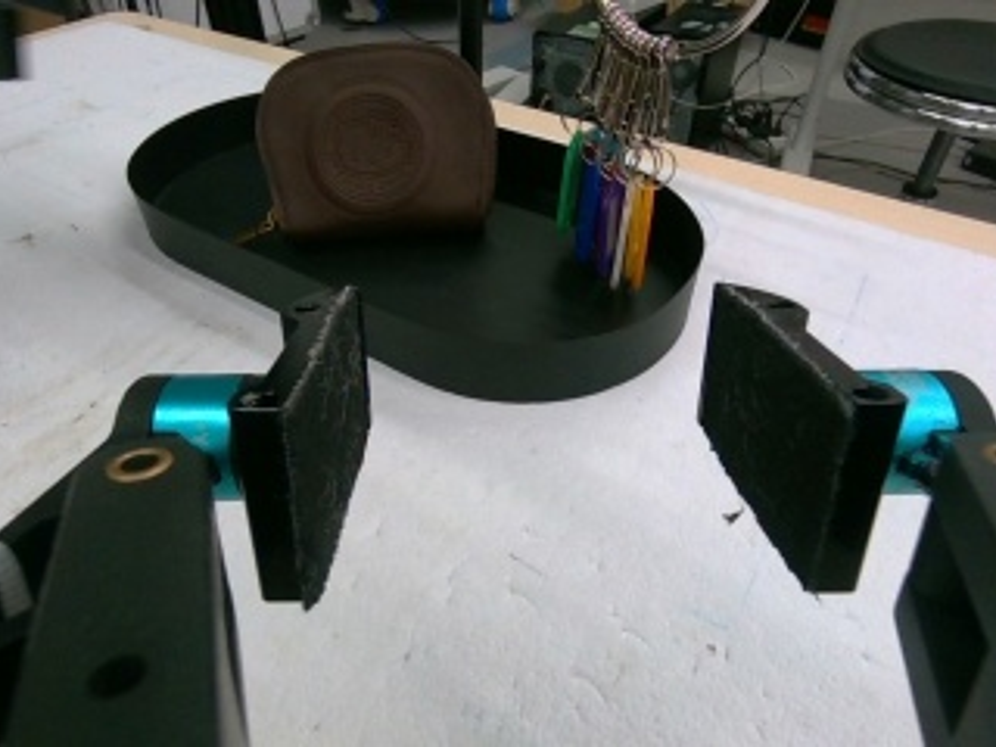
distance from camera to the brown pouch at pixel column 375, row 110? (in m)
The camera is 0.306 m from the brown pouch at pixel column 375, row 110.

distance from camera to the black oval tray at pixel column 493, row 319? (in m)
The camera is 0.289 m from the black oval tray at pixel column 493, row 319.

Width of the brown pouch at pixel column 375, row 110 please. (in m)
About 0.108 m, judging by the image.

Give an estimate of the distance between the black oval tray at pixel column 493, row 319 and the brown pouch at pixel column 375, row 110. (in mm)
I'd say 111 mm.

